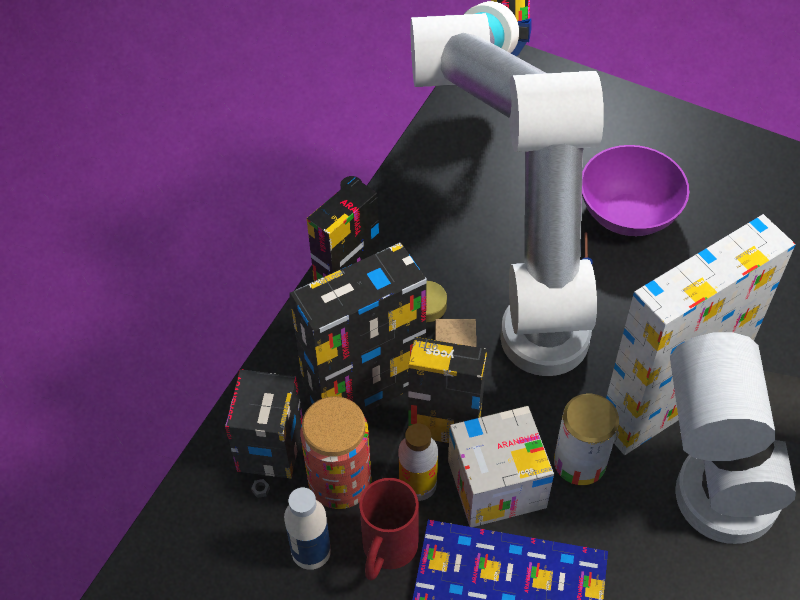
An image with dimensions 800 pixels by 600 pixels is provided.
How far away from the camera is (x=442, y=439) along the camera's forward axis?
1544 mm

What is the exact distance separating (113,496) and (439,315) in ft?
2.90

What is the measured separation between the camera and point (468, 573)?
1.44m

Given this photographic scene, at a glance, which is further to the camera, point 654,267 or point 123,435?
point 123,435

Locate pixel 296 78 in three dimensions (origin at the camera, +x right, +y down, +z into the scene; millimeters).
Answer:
(-240, -513, 2815)

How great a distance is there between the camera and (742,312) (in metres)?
1.41

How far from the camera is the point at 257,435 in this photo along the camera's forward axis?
143.7 centimetres

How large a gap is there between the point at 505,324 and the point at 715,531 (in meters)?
0.38

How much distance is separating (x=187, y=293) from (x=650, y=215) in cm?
108.3

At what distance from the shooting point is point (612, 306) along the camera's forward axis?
166.5 cm

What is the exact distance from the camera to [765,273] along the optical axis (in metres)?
1.35

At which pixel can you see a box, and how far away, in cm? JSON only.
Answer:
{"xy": [344, 229], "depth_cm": 154.4}

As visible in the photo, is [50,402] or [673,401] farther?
[50,402]

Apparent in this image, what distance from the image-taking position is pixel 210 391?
234.7cm

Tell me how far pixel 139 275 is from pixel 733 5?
61.39 inches

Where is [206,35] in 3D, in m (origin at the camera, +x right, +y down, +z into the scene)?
(-0.461, -0.631, 2.898)

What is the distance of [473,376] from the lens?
4.597 feet

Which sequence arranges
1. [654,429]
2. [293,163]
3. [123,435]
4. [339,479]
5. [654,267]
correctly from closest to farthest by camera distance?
[339,479]
[654,429]
[654,267]
[123,435]
[293,163]
